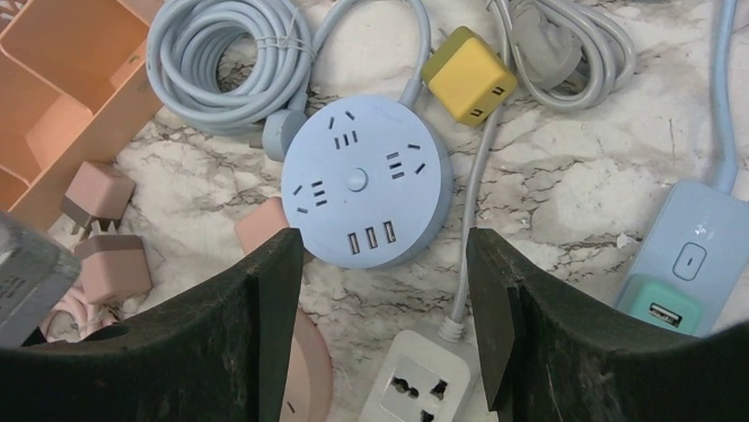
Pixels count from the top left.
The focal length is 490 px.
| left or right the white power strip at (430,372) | Right |
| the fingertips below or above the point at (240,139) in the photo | Below |
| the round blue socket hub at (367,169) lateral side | Left |
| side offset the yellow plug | 4 cm to the right |
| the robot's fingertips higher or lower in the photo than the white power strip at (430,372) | Higher |
